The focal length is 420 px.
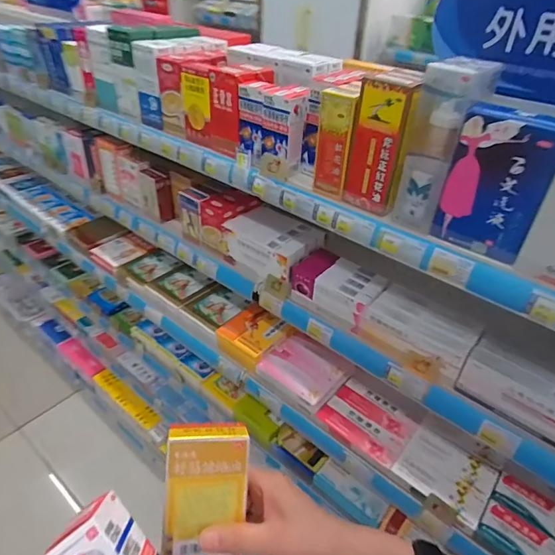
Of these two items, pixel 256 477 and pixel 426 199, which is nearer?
pixel 256 477

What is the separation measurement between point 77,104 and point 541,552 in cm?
117.6

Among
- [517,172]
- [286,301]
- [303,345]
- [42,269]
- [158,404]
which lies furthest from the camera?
[42,269]

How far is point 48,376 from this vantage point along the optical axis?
1.889m

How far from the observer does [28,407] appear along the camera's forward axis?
181.6 cm

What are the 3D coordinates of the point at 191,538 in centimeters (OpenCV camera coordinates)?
(-7.0, 21.3, 35.1)

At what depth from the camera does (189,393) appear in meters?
1.132

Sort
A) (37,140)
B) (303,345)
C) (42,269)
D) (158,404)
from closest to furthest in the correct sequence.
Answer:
(303,345), (37,140), (158,404), (42,269)

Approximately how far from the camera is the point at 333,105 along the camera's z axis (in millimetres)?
541

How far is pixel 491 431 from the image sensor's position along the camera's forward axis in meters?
0.582

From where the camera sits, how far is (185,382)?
3.692ft

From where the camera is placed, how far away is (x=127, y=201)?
98.4 centimetres

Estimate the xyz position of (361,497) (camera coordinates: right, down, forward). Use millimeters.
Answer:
(171, 447, 868)

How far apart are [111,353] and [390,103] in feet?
4.050

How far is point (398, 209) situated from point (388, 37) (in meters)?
1.451

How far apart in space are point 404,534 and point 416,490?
141 mm

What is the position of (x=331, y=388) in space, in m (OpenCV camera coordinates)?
(0.105, 0.217, 0.831)

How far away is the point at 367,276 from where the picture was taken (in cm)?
72.2

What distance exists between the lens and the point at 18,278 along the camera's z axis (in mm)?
1824

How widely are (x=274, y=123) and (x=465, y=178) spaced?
282 mm

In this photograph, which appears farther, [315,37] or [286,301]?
[315,37]

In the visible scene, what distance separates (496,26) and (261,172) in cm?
38.3

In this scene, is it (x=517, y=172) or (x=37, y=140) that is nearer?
(x=517, y=172)
